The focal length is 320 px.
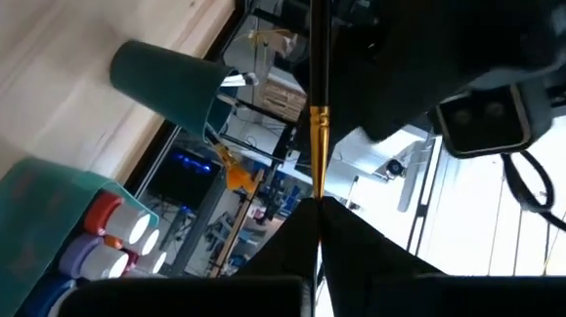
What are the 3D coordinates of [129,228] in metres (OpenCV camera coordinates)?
(-0.118, 0.054, 0.247)

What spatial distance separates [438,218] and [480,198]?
456 mm

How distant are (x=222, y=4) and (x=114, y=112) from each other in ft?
0.834

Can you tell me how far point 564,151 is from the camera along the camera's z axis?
8.773ft

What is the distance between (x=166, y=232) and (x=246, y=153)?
1.205m

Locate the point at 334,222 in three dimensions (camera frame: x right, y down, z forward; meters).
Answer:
(0.014, 0.017, 0.083)

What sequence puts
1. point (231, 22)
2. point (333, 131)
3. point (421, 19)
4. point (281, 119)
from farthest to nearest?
point (281, 119) → point (231, 22) → point (333, 131) → point (421, 19)

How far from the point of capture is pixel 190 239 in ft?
9.380

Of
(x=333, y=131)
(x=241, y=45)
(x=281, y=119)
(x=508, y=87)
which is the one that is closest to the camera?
(x=333, y=131)

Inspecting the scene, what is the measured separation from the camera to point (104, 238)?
264 mm

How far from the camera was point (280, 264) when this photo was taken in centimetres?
6.2

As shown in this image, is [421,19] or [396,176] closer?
[421,19]

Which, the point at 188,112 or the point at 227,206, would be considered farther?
the point at 227,206

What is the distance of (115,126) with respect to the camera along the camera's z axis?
0.350m

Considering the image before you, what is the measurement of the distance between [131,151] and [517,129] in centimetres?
40.2

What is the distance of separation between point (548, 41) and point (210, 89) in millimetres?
240

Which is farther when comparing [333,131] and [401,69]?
[333,131]

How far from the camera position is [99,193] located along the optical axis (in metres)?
0.251

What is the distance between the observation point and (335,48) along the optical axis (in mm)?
146

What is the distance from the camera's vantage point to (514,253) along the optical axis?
275.6 centimetres

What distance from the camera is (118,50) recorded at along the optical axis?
299mm

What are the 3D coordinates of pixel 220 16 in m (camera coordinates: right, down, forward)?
(-0.099, -0.226, 0.498)

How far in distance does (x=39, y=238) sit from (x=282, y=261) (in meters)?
0.235
